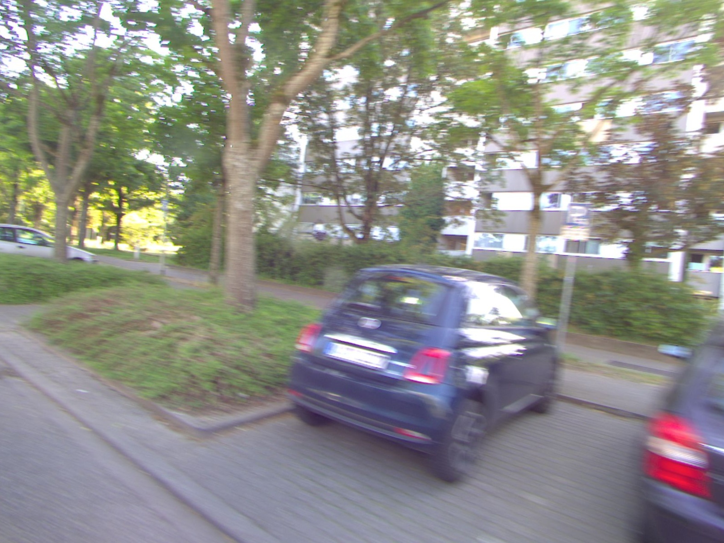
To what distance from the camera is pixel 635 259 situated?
11.4 m

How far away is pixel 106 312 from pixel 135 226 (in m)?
39.7

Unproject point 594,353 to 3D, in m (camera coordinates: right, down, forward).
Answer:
(5.16, 1.75, 9.58)

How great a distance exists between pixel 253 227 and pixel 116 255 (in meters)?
26.5

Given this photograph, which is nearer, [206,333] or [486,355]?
[486,355]

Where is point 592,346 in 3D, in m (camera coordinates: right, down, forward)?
(5.54, 1.72, 10.37)

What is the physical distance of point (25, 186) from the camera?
3550 cm

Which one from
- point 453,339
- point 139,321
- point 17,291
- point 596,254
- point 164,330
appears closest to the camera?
point 453,339

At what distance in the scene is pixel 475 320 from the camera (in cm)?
341

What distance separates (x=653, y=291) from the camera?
1049 centimetres

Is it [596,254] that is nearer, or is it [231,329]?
[231,329]

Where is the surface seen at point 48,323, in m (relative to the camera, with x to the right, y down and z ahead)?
(-4.52, 0.73, 6.72)

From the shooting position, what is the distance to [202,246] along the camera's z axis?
74.2 feet

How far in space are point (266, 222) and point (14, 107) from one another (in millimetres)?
10734

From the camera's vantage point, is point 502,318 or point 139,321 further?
point 139,321

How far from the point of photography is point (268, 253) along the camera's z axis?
64.0ft

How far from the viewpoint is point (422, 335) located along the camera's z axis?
3174mm

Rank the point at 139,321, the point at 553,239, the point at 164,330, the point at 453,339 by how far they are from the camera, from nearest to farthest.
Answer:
the point at 453,339, the point at 164,330, the point at 139,321, the point at 553,239

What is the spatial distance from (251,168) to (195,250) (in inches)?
689

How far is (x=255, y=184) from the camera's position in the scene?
6752mm

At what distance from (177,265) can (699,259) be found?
38.9 metres

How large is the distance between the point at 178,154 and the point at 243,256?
30.4 ft

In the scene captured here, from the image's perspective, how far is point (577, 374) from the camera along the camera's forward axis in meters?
6.90
